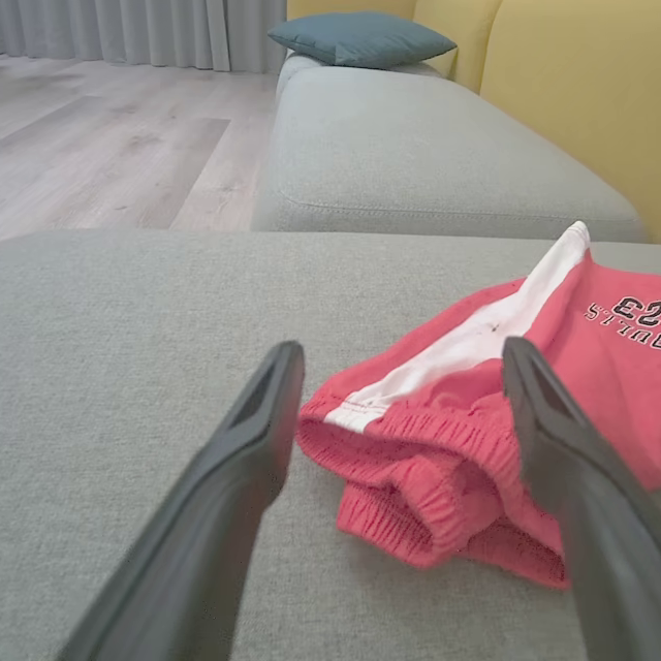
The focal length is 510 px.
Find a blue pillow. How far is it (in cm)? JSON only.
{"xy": [351, 39], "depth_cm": 156.1}
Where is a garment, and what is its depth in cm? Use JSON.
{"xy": [406, 425], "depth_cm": 19.6}
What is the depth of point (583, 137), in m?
0.977
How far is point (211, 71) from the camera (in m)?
3.260
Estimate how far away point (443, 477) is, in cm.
17.8
